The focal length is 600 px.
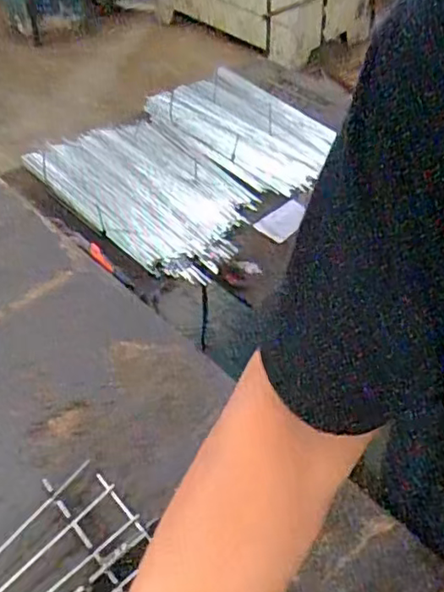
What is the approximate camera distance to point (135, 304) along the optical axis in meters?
0.672

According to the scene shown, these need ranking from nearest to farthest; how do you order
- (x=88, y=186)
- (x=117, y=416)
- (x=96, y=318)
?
(x=117, y=416)
(x=96, y=318)
(x=88, y=186)

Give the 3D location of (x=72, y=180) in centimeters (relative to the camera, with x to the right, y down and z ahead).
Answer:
(-25.0, -19.2, 98.1)

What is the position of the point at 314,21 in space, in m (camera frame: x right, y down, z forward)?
(0.369, -1.095, 2.343)

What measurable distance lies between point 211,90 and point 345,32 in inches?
62.13

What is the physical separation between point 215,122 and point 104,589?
848mm

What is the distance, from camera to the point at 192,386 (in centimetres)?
59.1

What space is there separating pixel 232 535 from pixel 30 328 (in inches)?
14.25

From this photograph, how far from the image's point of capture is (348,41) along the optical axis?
100.65 inches

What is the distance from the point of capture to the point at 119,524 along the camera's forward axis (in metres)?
0.492

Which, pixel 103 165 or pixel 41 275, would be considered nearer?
pixel 41 275

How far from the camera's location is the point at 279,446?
341 millimetres

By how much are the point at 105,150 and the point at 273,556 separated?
85.1 cm

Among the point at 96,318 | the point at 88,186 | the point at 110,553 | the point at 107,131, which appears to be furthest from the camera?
the point at 107,131

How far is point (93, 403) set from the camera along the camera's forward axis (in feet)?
1.881

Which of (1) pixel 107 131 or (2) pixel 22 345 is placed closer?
(2) pixel 22 345

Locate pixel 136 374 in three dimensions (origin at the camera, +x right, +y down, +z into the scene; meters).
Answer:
(-0.084, 0.076, 0.595)

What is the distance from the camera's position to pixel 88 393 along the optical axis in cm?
57.9

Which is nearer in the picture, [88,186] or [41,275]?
[41,275]

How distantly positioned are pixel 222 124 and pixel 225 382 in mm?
647

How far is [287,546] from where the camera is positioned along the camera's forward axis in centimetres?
35.0

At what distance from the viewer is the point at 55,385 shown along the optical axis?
1.901ft

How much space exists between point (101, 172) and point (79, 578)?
2.295 feet
